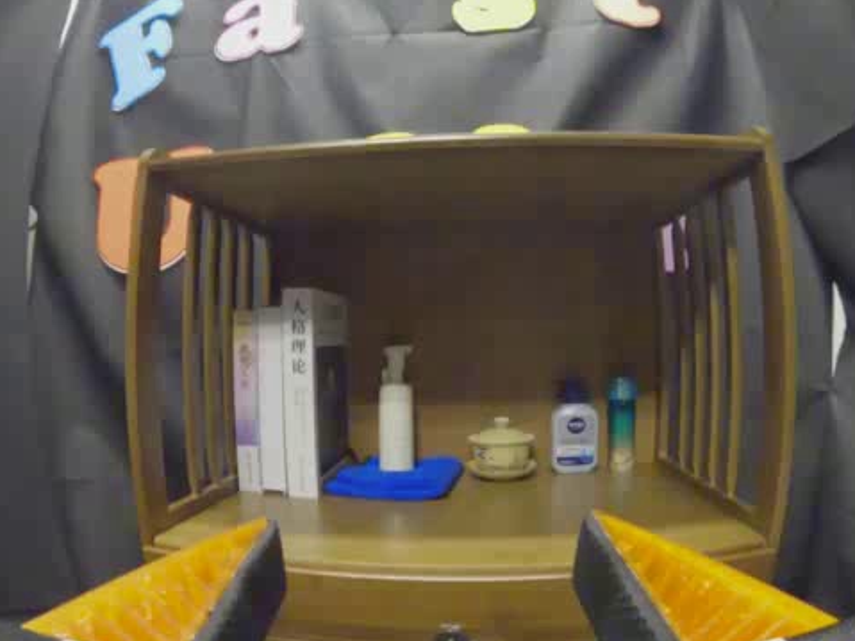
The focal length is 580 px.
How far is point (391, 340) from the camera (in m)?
0.789
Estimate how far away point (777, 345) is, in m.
0.422
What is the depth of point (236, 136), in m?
1.205
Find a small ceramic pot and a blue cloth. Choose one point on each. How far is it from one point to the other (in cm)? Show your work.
Small ceramic pot: pixel (498, 445), depth ≈ 68.7 cm
Blue cloth: pixel (363, 481), depth ≈ 63.6 cm
Difference across the image ≈ 16.6 cm
Depth difference = 68.7 − 63.6 = 5.1 cm
Straight-line distance = √(difference across the image² + depth difference²) = √(16.6² + 5.1²) = 17.4 cm
